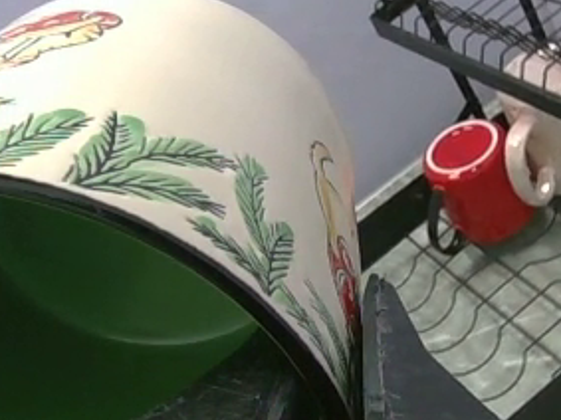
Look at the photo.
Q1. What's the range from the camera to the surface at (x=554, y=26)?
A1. ~80.9 centimetres

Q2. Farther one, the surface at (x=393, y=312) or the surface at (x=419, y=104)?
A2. The surface at (x=419, y=104)

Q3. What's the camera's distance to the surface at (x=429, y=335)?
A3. ~71.0 centimetres

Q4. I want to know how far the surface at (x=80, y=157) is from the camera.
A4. ~9.9 centimetres

